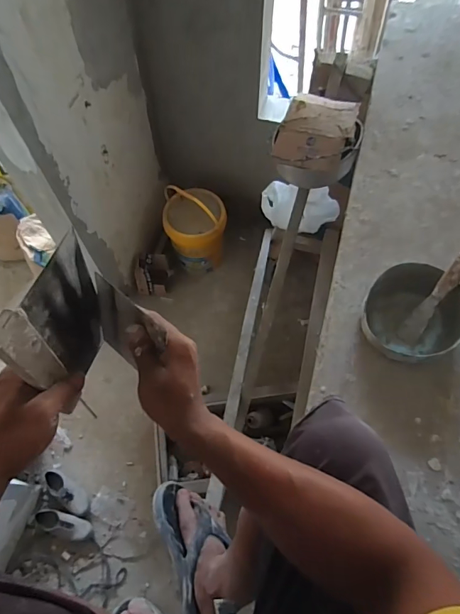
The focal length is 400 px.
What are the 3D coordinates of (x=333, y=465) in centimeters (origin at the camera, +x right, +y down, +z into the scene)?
(10.5, 16.1, 39.6)

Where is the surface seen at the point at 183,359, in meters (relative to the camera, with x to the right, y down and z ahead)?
(-0.045, 0.051, 0.375)

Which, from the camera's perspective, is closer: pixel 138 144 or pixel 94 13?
pixel 94 13

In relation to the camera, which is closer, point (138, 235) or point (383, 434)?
point (383, 434)

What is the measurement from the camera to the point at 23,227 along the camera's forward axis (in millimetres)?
1953

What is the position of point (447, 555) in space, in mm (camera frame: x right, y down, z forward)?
(303, 348, 544)

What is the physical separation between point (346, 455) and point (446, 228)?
1.885ft

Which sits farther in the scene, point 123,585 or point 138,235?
point 138,235

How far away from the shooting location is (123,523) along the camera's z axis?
1.710 meters

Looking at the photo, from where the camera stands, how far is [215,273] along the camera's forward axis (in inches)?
88.45

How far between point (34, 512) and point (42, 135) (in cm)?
156.6

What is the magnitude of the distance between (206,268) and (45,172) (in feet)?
3.542

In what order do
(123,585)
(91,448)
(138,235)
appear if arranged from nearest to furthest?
(123,585)
(91,448)
(138,235)

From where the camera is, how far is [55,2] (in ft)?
3.825

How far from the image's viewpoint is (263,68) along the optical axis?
1.694 metres

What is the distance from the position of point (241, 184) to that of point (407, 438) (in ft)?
5.532

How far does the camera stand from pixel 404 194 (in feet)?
2.742

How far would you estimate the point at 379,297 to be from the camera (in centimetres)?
70.0

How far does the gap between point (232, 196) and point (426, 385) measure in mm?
1674

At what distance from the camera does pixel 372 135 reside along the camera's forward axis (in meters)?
0.923

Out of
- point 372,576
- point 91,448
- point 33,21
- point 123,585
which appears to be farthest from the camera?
point 91,448

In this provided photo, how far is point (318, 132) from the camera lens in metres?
0.910

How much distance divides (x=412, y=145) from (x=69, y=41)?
107.3 cm
